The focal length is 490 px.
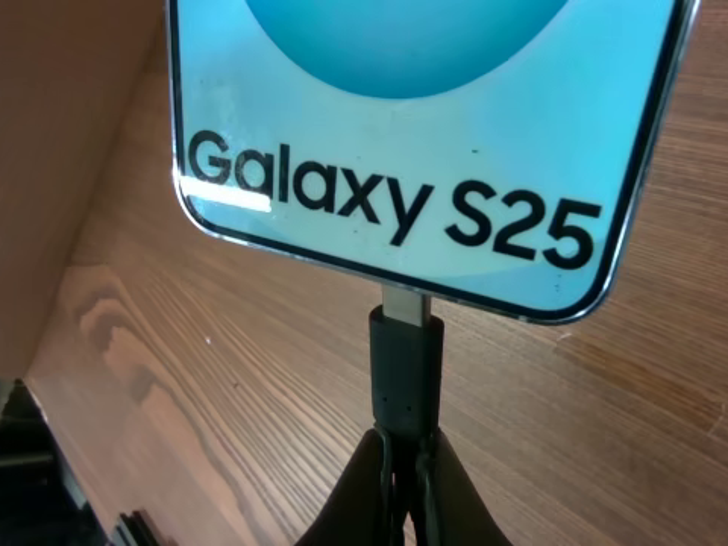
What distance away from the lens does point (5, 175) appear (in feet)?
2.227

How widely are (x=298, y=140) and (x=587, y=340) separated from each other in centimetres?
25.9

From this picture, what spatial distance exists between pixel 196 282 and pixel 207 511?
0.227 metres

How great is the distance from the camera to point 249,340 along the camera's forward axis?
18.59 inches

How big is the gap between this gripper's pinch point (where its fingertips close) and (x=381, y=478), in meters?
0.024

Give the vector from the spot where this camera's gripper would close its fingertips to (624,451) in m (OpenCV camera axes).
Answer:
(0.133, 0.062, 0.160)

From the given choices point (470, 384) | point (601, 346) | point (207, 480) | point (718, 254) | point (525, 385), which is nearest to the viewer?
point (718, 254)

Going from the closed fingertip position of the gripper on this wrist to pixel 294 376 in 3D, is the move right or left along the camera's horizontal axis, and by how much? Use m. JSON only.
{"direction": "left", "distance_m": 0.066}

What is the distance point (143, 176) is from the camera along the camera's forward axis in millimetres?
674

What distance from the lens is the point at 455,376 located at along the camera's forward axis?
1.079 feet

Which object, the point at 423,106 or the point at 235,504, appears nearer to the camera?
the point at 423,106

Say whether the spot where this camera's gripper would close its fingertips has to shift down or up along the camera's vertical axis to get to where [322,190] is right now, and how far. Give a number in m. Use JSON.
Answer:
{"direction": "up", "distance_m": 0.046}

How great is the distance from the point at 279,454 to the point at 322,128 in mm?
398

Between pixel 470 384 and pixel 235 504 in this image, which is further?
pixel 235 504

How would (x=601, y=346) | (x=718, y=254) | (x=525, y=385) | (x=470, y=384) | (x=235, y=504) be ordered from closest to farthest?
(x=718, y=254) < (x=601, y=346) < (x=525, y=385) < (x=470, y=384) < (x=235, y=504)

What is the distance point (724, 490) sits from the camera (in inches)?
8.81

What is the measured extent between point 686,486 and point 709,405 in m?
0.042

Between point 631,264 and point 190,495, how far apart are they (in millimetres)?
442

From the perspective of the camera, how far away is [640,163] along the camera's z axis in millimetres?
51

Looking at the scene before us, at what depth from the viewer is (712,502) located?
0.226 m

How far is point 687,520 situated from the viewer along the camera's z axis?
231mm

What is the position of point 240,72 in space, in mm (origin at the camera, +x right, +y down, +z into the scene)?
(-17, -28, 69)

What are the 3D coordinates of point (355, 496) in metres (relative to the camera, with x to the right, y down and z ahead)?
(-0.001, 0.030, 0.066)

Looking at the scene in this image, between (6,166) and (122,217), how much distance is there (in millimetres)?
154

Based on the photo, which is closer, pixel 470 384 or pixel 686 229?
pixel 686 229

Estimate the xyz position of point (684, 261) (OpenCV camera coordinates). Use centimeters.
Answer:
(17.5, -0.6, 25.3)

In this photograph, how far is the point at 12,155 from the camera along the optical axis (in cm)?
67.6
